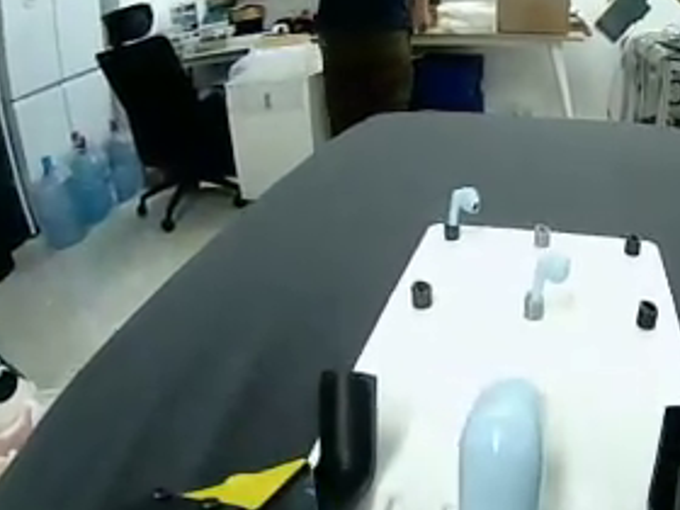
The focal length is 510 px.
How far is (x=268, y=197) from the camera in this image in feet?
1.562

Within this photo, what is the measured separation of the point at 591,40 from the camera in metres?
2.534

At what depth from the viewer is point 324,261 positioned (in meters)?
0.351

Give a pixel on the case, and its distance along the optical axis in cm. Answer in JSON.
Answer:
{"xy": [503, 467], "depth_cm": 11.5}

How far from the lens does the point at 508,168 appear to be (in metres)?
0.468

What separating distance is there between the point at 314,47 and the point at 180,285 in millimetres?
2083

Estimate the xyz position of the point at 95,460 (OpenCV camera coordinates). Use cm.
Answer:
(-12.8, 9.4, 21.9)

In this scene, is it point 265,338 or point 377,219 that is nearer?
point 265,338

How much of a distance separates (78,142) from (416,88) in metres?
2.002

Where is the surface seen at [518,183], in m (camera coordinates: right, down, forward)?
(0.156, -0.065, 0.433)

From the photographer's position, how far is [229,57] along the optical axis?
286.5 cm

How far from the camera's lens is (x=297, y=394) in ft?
0.788

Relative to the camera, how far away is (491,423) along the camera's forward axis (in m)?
0.122

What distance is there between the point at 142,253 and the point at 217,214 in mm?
444

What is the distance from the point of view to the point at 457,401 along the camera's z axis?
0.682 feet

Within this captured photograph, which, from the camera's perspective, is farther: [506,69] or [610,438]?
[506,69]

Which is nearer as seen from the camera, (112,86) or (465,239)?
(465,239)

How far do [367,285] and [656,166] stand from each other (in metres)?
0.350
